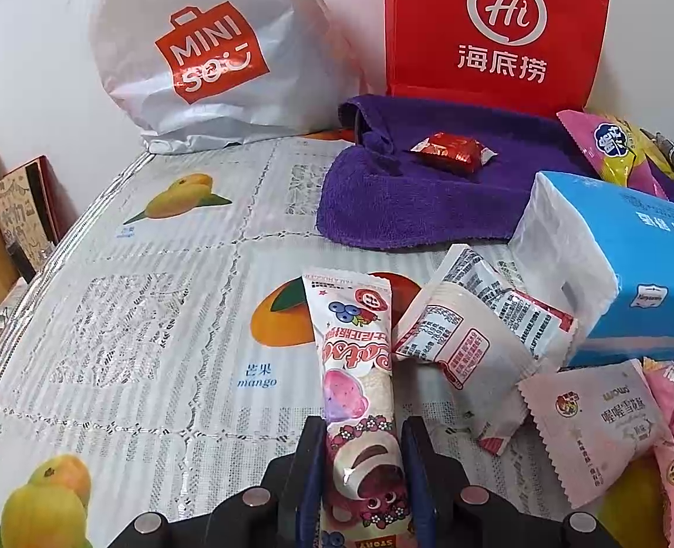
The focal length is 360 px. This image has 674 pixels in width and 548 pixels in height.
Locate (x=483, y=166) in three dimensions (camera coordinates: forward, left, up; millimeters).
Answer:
(277, -120, 94)

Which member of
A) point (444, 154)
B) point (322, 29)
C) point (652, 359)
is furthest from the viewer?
point (322, 29)

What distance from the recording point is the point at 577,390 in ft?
0.359

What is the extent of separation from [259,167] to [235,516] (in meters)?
0.274

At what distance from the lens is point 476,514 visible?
5.9cm

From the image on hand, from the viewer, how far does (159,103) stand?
30.3cm

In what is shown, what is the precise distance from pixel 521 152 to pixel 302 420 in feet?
1.064

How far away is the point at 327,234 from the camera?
0.204 m

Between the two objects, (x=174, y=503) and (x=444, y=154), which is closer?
(x=174, y=503)

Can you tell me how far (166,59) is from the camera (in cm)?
27.7

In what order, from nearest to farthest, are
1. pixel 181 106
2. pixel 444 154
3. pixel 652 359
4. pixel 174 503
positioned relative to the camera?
pixel 174 503
pixel 652 359
pixel 444 154
pixel 181 106

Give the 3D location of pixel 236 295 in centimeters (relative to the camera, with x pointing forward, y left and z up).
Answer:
(17.7, 5.1, -1.0)

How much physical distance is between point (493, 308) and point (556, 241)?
0.167 feet

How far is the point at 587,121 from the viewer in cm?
26.9

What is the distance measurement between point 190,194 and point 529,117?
1.116ft

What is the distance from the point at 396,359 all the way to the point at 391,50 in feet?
1.055

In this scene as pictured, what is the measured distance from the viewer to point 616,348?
121 mm

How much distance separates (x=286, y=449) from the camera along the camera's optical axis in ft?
0.379

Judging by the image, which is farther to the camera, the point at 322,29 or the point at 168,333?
the point at 322,29

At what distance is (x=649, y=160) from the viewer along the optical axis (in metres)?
0.297

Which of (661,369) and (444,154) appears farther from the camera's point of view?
(444,154)

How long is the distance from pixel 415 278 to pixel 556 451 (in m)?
0.108

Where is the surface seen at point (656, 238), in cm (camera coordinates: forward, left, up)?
(11.2, -13.8, 2.4)
